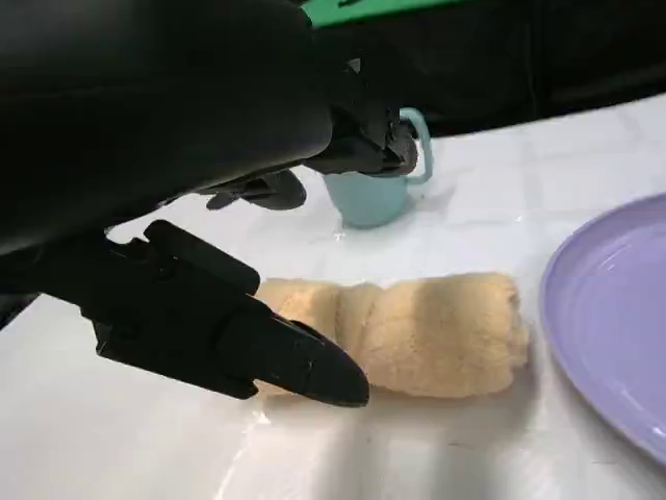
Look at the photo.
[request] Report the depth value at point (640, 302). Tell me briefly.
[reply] 8.5 inches or so.
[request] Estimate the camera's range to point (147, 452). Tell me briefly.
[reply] 10.5 inches or so.
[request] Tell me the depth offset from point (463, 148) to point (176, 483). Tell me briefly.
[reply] Just about -7.9 inches.
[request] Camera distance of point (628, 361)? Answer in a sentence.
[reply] It's about 7.7 inches away.
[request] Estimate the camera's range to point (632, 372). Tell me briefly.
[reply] Approximately 7.5 inches.
